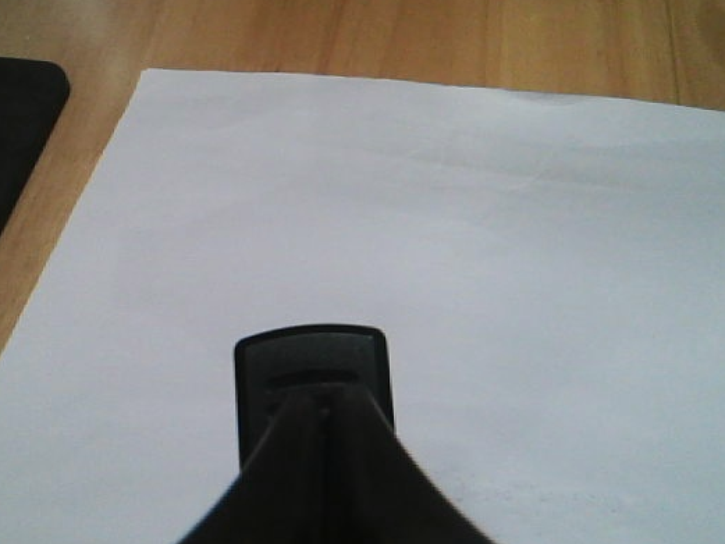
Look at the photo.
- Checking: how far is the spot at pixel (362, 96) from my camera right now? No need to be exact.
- I'd estimate 31 centimetres.
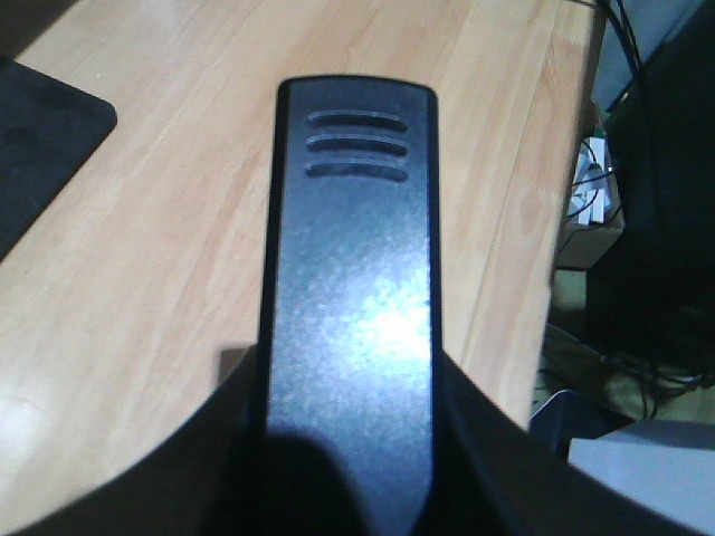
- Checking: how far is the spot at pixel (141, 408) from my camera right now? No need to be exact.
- I'd estimate 29 centimetres.
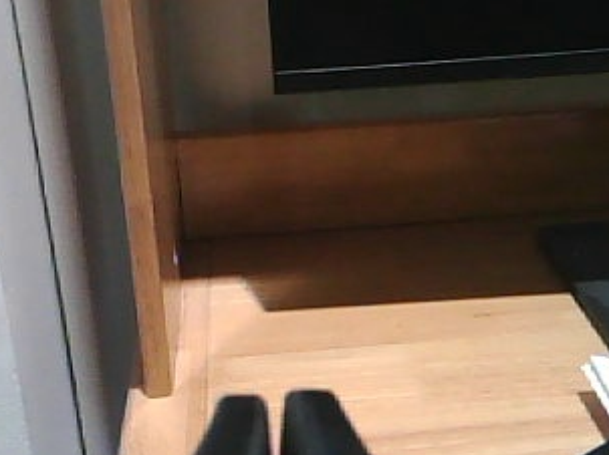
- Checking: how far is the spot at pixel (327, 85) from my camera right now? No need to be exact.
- I'd estimate 55 centimetres.
